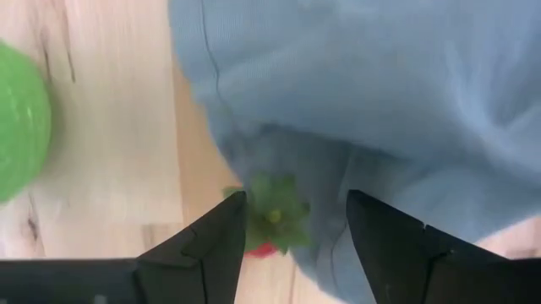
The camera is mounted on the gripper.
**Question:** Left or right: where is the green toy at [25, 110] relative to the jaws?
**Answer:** Left.

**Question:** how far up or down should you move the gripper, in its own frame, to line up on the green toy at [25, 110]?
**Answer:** Up by 3.6 centimeters.

